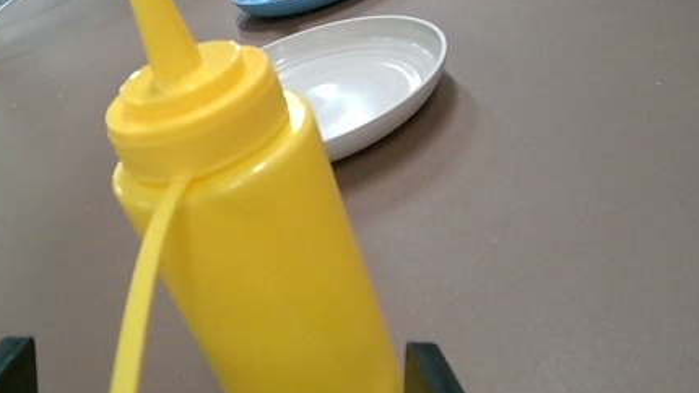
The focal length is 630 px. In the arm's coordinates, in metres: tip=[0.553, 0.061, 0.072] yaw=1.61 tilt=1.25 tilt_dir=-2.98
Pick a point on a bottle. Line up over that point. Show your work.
Bottle: at (260, 268)
Where the gripper would land: (226, 355)
Offset right in the picture ≈ 0.023 m
Offset up in the picture ≈ -0.017 m (measured parallel to the ground, though from here the point appears above the landing spot)
Picture right, in the arm's axes = (cos(yaw), sin(yaw)) = (cos(1.61), sin(1.61)) = (-0.039, 0.999)
Picture up, in the arm's axes = (-sin(yaw), cos(yaw)) = (-0.999, -0.039)
Move = offset right × picture right + offset up × picture up = 0.023 × (-0.039, 0.999) + (-0.017) × (-0.999, -0.039) = (0.016, 0.024) m
Goal = tip + move = (0.553, 0.061) + (0.016, 0.024) = (0.569, 0.085) m
Length of the move = √(0.016² + 0.024²) = 0.029 m
Already lined up (within 0.02 m)? 0.029 ≥ 0.02, so no
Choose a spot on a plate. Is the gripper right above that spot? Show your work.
Plate: at (366, 73)
Where the gripper would land: (226, 355)
Offset right in the picture ≈ 0.066 m
Offset up in the picture ≈ 0.303 m
Picture right, in the arm's axes = (cos(yaw), sin(yaw)) = (cos(1.61), sin(1.61)) = (-0.039, 0.999)
Picture up, in the arm's axes = (-sin(yaw), cos(yaw)) = (-0.999, -0.039)
Move = offset right × picture right + offset up × picture up = 0.066 × (-0.039, 0.999) + 0.303 × (-0.999, -0.039) = (-0.305, 0.054) m
Goal = tip + move = (0.553, 0.061) + (-0.305, 0.054) = (0.248, 0.115) m
Length of the move = √((-0.305)² + 0.054²) = 0.310 m
Lined up (within 0.02 m)? 0.310 ≥ 0.02, so no
